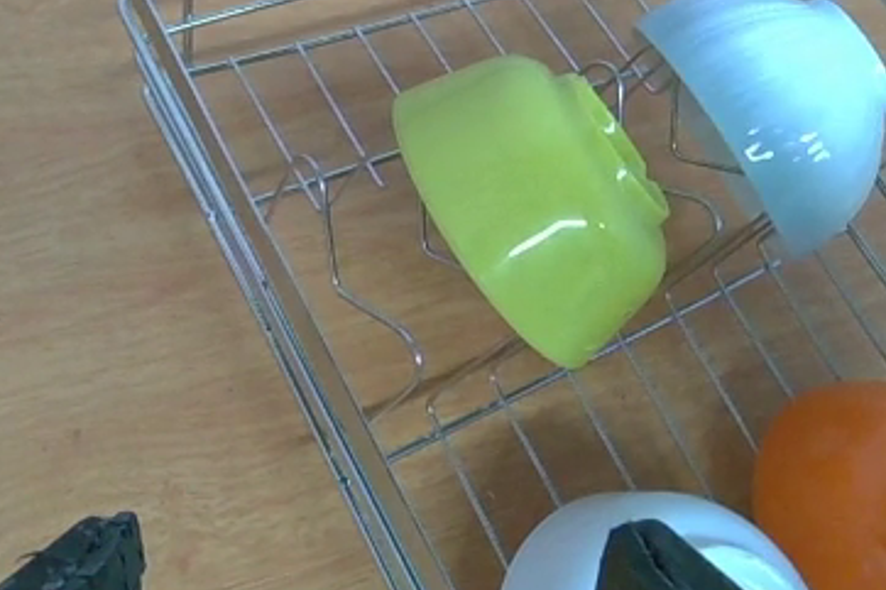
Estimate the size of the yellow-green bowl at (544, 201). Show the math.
Real size: about 9.6 cm
Opposite edges: (458, 72), (624, 321)
Size in the image = sqrt((624 - 458)^2 + (321 - 72)^2) = 299 px
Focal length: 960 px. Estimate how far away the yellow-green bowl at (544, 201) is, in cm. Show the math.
Depth = focal length * real size / size in the image = 960 * 9.6 / 299 = 30.8 cm
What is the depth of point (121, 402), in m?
0.343
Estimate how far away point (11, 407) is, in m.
0.332
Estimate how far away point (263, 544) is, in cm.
33.4
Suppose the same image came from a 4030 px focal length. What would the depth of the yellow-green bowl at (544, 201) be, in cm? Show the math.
Depth = focal length * real size / size in the image = 4030 * 9.6 / 299 = 129.4 cm
